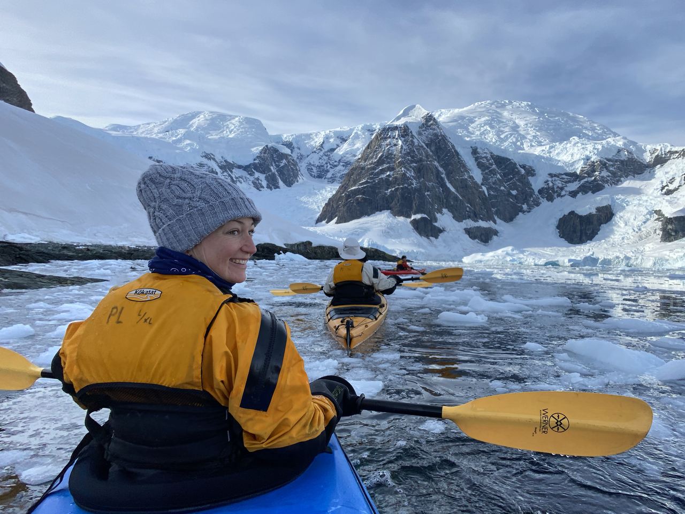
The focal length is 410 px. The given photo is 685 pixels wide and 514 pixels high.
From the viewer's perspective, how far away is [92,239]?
25.6m

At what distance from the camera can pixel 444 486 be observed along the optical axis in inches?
95.7

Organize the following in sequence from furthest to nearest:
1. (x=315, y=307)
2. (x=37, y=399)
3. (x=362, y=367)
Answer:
(x=315, y=307) > (x=362, y=367) > (x=37, y=399)

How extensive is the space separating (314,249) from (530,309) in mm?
30723

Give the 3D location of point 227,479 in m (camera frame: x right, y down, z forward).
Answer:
(-0.40, 0.78, 1.44)

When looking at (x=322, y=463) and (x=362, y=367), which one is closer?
(x=322, y=463)

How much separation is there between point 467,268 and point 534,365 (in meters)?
31.6

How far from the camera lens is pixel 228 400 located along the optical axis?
1.38m

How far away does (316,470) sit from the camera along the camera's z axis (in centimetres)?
172

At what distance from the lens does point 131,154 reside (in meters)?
39.2

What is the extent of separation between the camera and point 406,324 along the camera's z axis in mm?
7777

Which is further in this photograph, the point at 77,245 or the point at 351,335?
the point at 77,245

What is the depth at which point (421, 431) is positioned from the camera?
3.17 meters

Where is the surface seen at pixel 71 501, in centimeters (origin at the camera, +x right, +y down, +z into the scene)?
(-100, 91, 152)

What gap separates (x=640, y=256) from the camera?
45.1m

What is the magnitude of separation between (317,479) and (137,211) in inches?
1300

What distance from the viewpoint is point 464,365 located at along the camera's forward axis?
499 cm

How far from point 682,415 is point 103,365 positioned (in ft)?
14.3

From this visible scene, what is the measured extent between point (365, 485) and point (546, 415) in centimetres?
112

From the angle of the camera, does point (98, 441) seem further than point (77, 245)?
No

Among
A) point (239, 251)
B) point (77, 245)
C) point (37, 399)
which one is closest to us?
point (239, 251)

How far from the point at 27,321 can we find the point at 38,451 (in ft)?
15.7

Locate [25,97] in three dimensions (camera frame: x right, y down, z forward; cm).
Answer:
(-3550, -1788, 4597)
